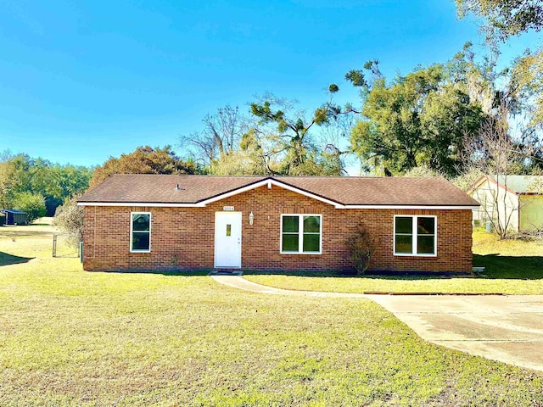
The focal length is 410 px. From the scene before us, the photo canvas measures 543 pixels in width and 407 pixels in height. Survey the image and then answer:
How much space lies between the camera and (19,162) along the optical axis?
77062mm

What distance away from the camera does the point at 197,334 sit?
697cm

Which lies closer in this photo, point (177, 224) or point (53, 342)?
point (53, 342)

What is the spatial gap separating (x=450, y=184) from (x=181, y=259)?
452 inches

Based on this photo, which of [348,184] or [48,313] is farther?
[348,184]

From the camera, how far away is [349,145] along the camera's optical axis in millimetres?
39094

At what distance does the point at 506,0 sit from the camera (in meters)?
9.64

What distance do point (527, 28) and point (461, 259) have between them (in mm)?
8392

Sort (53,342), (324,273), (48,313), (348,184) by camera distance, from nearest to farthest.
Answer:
(53,342) → (48,313) → (324,273) → (348,184)

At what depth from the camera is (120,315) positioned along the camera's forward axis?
27.1ft

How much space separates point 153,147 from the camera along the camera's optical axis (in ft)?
148

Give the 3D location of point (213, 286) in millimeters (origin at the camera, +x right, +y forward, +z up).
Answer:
(-1731, 12336, -2465)

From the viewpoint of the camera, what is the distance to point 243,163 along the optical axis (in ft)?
120

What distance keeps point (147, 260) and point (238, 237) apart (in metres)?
3.55

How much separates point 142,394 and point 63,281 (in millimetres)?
9215

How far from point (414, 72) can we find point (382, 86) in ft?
10.1

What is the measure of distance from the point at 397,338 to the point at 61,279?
1058 centimetres

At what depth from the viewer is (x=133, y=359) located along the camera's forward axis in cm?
570

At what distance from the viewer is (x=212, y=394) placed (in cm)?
468

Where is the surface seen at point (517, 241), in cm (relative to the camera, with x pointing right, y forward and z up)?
(1409, 2375, -217)

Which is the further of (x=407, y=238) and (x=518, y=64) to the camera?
(x=407, y=238)

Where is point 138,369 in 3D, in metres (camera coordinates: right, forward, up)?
(-1.72, 5.36, -2.15)

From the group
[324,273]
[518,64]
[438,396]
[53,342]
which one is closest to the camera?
[438,396]
